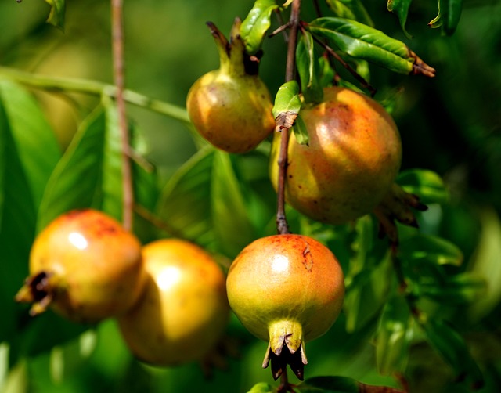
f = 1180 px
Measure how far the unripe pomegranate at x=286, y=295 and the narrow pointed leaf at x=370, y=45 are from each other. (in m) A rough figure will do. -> 0.13 meters
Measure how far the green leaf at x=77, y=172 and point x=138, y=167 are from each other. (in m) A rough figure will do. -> 0.05 meters
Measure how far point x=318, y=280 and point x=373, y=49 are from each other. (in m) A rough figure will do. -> 0.11 meters
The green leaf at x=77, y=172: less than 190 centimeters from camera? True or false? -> true
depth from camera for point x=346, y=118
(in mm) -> 561 millimeters
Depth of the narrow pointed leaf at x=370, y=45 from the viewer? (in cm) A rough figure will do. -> 56 centimeters
